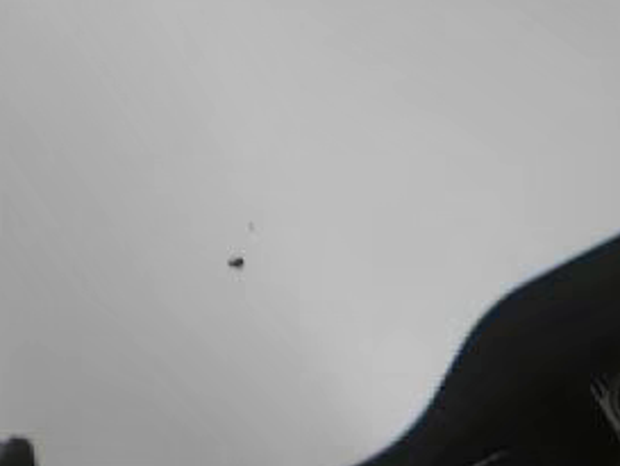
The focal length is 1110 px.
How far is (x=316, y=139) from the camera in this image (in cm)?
35.3

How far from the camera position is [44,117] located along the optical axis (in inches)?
14.05

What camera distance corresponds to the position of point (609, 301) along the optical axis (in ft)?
3.732

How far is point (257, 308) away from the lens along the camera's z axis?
34.4 centimetres

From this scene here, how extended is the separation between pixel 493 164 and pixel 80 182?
13.1 centimetres

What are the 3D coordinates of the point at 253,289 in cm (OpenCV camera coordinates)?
(-1.8, 1.8, 34.5)

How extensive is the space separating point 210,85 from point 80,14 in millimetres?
49

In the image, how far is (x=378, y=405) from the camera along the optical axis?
336 mm

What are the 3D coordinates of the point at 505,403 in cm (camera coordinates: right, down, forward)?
(19.7, 17.2, 112.6)

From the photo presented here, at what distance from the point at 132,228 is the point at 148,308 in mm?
26

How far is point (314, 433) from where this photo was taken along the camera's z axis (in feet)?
1.100

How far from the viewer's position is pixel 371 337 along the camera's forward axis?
34.0cm

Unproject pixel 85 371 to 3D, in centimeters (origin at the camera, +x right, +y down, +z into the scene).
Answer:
(-6.9, 4.3, 34.2)

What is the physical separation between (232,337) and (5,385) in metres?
0.071

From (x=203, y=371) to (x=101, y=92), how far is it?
3.78 inches

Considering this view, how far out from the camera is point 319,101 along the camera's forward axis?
35.6 cm

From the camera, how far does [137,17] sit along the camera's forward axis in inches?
14.28
